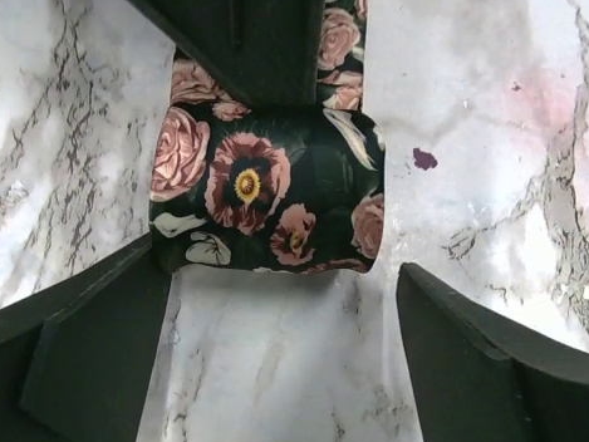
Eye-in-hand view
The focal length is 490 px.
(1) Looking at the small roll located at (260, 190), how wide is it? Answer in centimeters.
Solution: 6.4 cm.
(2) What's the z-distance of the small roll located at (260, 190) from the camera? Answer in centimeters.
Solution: 13.5 cm.
